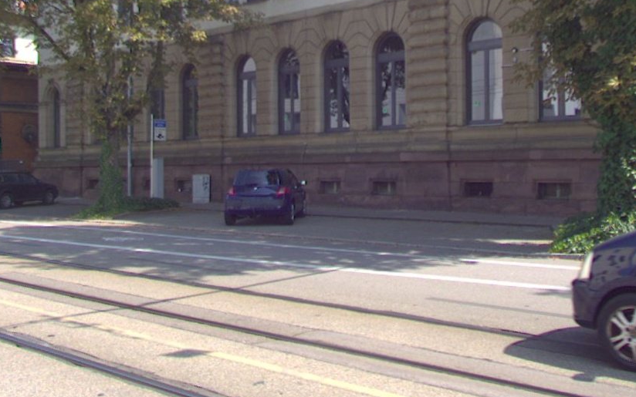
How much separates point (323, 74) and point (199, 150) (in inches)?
253

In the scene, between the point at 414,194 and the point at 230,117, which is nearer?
the point at 414,194

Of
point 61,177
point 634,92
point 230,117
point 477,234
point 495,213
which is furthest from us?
point 61,177

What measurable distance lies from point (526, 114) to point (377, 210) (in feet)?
16.6

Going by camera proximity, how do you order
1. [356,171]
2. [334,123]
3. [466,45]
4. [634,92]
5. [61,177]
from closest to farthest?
1. [634,92]
2. [466,45]
3. [356,171]
4. [334,123]
5. [61,177]

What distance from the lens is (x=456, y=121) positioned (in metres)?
21.8

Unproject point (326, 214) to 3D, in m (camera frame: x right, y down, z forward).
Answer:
(0.24, 0.43, 22.11)

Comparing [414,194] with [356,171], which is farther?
[356,171]

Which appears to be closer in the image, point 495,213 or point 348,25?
point 495,213

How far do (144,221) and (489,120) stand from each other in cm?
989

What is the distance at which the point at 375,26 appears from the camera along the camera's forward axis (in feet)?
77.6

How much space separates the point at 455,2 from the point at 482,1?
3.15ft

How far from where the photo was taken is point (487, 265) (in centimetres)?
1088

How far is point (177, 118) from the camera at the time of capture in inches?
1214

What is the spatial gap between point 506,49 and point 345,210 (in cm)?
643

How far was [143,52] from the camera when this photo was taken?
87.0ft

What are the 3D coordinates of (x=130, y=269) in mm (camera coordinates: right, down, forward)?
(-2639, 964, 10982)

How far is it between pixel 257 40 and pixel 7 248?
15401 millimetres

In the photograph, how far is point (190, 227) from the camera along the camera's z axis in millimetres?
18929

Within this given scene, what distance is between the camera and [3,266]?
11200mm

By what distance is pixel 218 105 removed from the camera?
2887cm

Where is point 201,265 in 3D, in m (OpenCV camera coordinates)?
(-1.65, 0.92, 10.96)

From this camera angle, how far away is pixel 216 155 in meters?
28.7
